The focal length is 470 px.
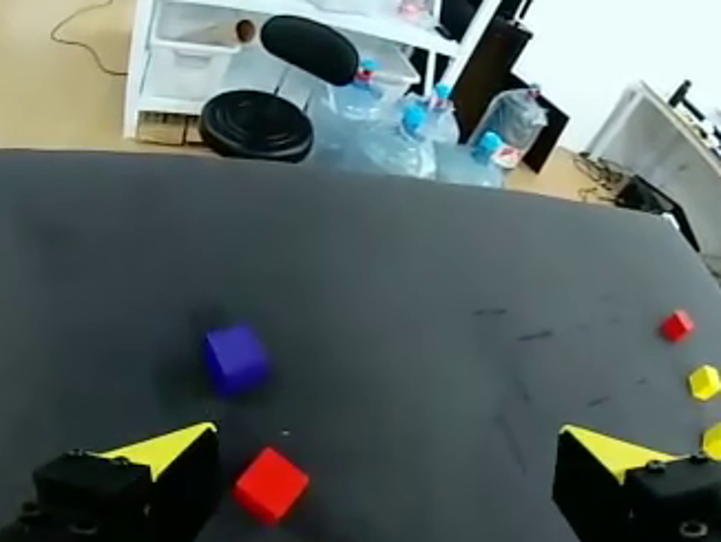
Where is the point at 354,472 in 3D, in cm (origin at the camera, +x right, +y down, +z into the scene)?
(-0.5, 12.8, 27.6)

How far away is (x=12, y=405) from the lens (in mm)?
213

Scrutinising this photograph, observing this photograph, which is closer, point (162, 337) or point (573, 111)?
point (162, 337)

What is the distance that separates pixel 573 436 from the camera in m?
0.092

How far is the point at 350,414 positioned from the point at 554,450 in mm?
175

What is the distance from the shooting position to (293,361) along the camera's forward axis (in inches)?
12.37

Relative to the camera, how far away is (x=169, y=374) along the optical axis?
27.3cm

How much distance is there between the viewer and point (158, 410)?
25.5cm

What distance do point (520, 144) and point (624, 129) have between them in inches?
46.92

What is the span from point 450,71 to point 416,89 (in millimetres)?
211

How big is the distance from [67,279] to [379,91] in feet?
4.321

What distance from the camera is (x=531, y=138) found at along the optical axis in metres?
1.977

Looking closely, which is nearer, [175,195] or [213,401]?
[213,401]

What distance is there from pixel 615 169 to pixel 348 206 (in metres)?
3.013

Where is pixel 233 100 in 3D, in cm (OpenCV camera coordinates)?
(-35.1, -46.2, 118.1)

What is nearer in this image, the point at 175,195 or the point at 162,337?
the point at 162,337

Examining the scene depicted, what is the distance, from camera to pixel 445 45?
58.35 inches

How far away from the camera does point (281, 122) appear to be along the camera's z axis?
1209 mm

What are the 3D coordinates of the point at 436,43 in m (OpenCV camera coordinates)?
(0.259, -0.793, 1.468)

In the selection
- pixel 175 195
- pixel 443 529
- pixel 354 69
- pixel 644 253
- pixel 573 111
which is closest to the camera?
pixel 443 529

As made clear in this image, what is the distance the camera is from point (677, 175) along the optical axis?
8.784ft

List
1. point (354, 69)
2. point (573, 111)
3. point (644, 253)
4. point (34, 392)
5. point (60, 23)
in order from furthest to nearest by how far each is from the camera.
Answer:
point (573, 111)
point (60, 23)
point (354, 69)
point (644, 253)
point (34, 392)

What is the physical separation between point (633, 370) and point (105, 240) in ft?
1.734
